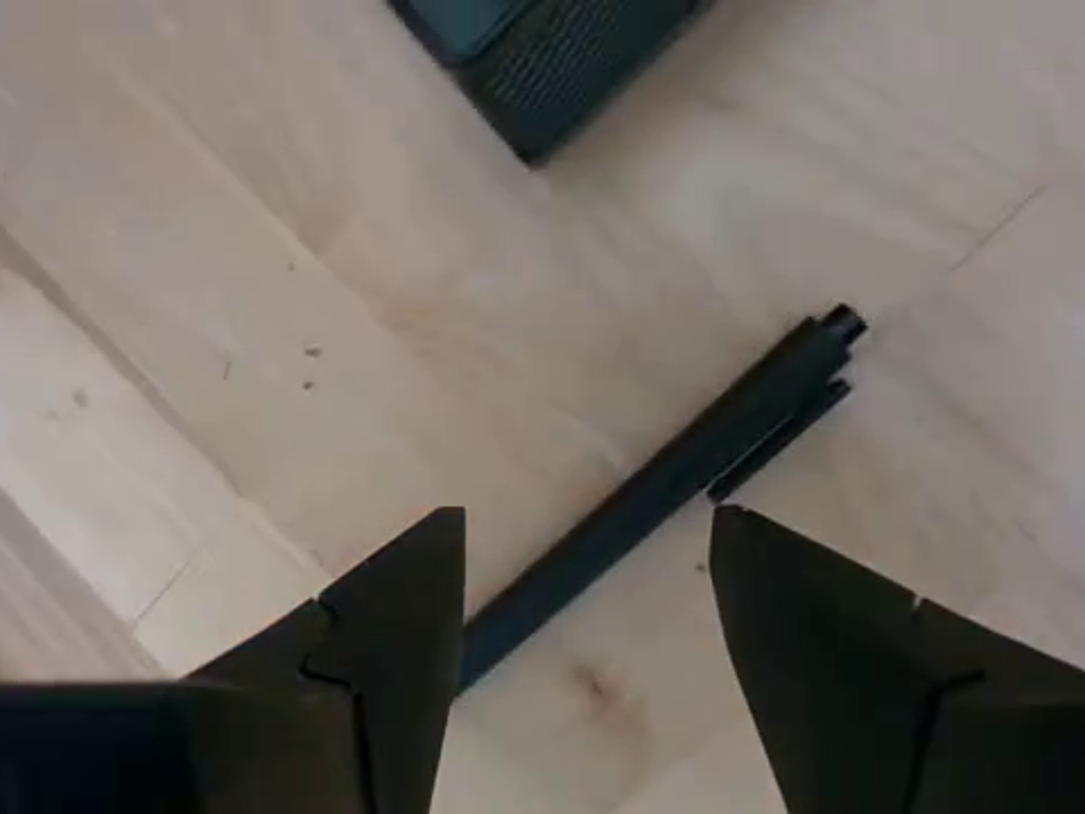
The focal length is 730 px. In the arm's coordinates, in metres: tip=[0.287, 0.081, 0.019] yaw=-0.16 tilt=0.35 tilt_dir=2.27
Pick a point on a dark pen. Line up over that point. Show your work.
Dark pen: at (661, 498)
Where the gripper would land: (613, 490)
Error right in the image: about 0.009 m
Error up in the image: about -0.002 m
Image right, in the arm's axes = (cos(yaw), sin(yaw)) = (cos(-0.16), sin(-0.16)) = (0.987, -0.159)
Image up, in the arm's axes = (-sin(yaw), cos(yaw)) = (0.159, 0.987)
Move = error right * image right + error up * image up = 0.009 * (0.987, -0.159) + (-0.002) * (0.159, 0.987) = (0.009, -0.003) m
Target = tip + move = (0.287, 0.081) + (0.009, -0.003) = (0.296, 0.078) m
Distance to move = sqrt(0.009^2 + (-0.003)^2) = 0.009 m
Lined up before the move (within 0.02 m)? 0.009 < 0.02, so yes
